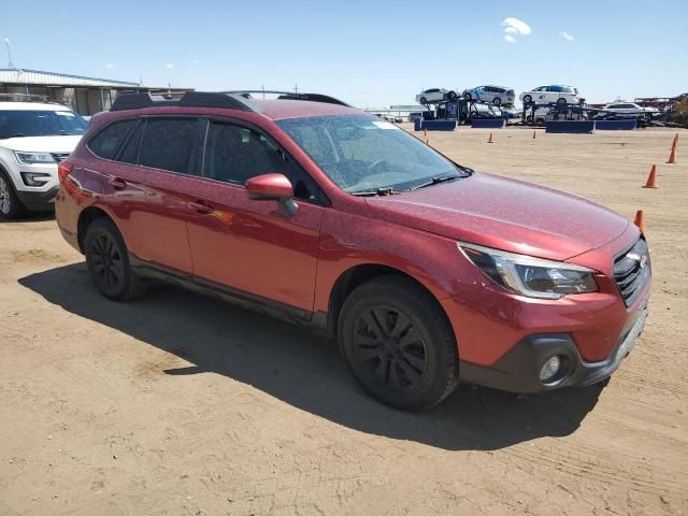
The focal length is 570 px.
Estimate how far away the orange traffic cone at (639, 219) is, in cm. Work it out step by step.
Edge pixels: (640, 209), (640, 232)
Actual span ≈ 26.0 cm
Span in pixels = 232 - 209 = 23 px
Depth = focal length × actual span / span in pixels = 570 × 26.0 / 23 = 644.3 cm
